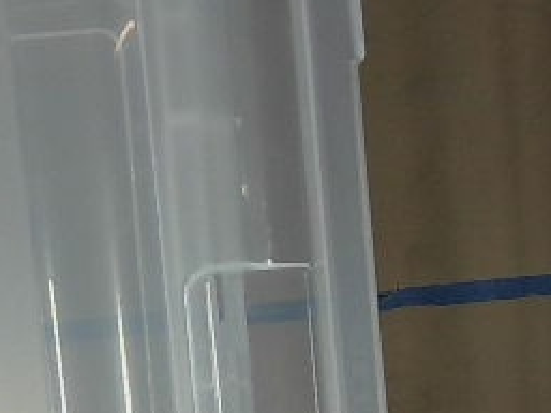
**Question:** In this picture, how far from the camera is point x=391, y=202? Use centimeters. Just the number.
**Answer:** 46.4

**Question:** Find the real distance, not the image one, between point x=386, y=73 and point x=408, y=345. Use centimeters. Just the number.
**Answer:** 12.5

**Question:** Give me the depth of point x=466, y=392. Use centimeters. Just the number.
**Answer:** 46.2

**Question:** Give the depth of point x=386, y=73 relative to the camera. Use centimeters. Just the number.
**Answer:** 46.5

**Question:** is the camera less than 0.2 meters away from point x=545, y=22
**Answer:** No.

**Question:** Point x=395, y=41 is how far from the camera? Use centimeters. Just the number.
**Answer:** 46.5

